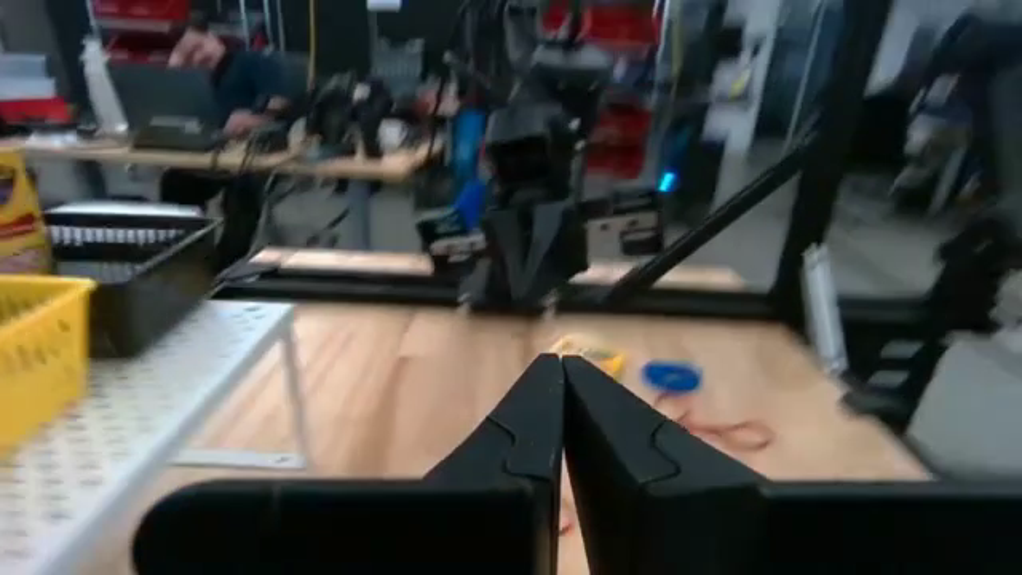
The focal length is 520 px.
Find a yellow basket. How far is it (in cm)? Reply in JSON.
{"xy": [43, 352], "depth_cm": 22.2}
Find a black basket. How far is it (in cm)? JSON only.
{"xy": [150, 241], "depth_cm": 34.6}
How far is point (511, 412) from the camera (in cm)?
7.7
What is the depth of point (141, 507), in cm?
36.1
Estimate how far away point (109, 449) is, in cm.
22.2
